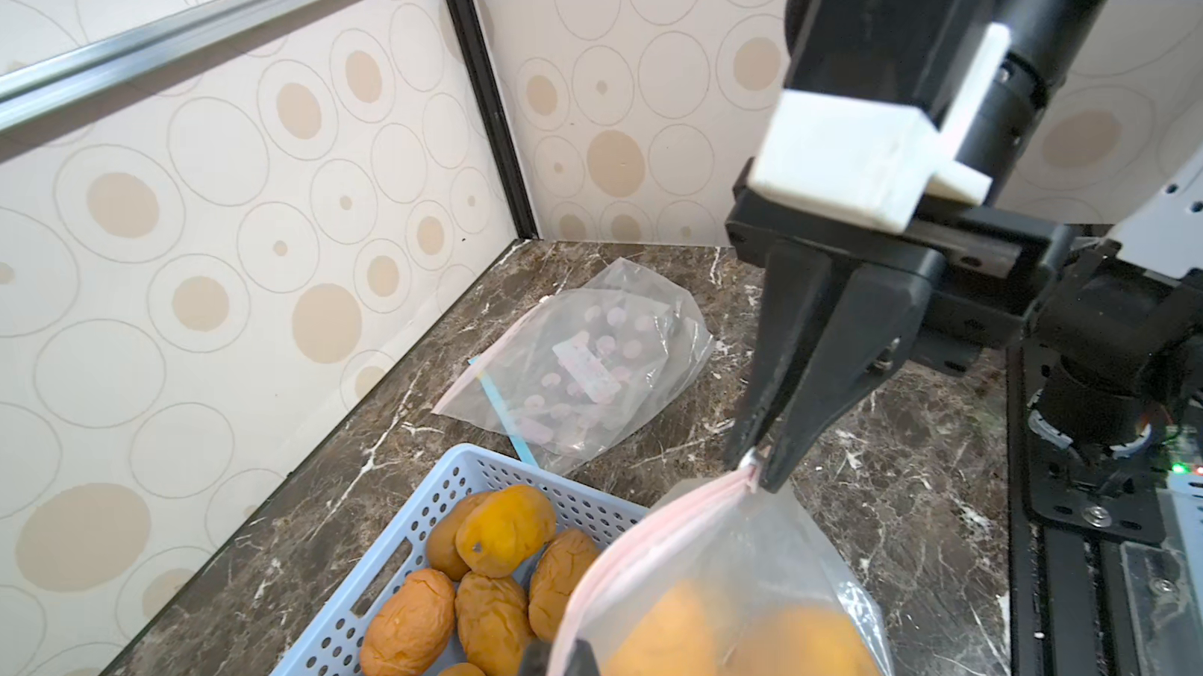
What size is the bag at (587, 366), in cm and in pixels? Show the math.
Actual size ~ 26.8 cm
Edge pixels: (511, 434), (678, 286)
Size in the image = sqrt((678 - 511)**2 + (434 - 286)**2) = 223 px
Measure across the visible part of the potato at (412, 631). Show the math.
Actual size ~ 5.8 cm
Edge pixels: (382, 606), (439, 654)
Size in the image = sqrt((439 - 382)**2 + (654 - 606)**2) = 75 px
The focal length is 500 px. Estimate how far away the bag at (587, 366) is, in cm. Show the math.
Distance = focal length * actual size / size in the image = 500 * 26.8 / 223 = 60.1 cm
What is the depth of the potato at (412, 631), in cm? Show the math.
Distance = focal length * actual size / size in the image = 500 * 5.8 / 75 = 38.7 cm
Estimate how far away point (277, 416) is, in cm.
66.1
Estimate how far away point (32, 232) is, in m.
0.448
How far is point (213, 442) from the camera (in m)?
0.601
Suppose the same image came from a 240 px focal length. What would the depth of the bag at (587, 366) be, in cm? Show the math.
Distance = focal length * actual size / size in the image = 240 * 26.8 / 223 = 28.8 cm
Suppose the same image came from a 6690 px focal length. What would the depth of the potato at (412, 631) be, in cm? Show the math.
Distance = focal length * actual size / size in the image = 6690 * 5.8 / 75 = 517.4 cm
